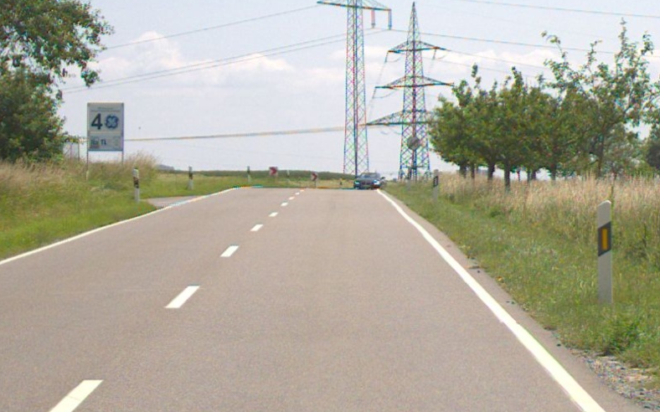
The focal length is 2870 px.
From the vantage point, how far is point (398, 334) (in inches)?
899

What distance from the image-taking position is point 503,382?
1829cm

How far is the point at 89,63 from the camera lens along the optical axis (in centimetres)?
6207

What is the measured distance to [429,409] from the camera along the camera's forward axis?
1664cm

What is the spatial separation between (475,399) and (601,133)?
56.1 m

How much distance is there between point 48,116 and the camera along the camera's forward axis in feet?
236

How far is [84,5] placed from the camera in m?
62.5

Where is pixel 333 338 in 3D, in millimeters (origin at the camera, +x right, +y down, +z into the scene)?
(33, 1025, 22314)

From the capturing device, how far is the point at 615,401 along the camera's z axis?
17.2 m

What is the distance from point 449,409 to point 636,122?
45745 millimetres

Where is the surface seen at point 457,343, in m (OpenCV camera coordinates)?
(0.97, 1.04, 21.80)

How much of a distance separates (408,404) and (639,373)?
10.5ft

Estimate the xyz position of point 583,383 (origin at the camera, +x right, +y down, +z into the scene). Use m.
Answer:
(1.62, 1.12, 18.35)

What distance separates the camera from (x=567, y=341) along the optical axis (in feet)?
72.5

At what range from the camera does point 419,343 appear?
21.7 metres
